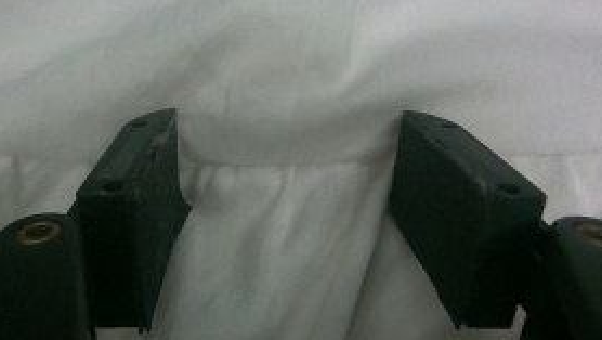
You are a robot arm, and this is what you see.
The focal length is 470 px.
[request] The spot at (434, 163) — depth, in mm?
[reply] Around 91 mm.
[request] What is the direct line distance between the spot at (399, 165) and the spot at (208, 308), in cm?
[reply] Somewhere around 4.9 cm.
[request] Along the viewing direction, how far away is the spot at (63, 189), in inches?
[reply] I'd estimate 4.0 in.
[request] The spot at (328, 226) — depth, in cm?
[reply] Depth: 10.0 cm.
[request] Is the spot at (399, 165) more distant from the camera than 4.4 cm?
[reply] Yes.
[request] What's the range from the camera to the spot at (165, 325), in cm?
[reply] The camera is 8.9 cm from the spot at (165, 325).
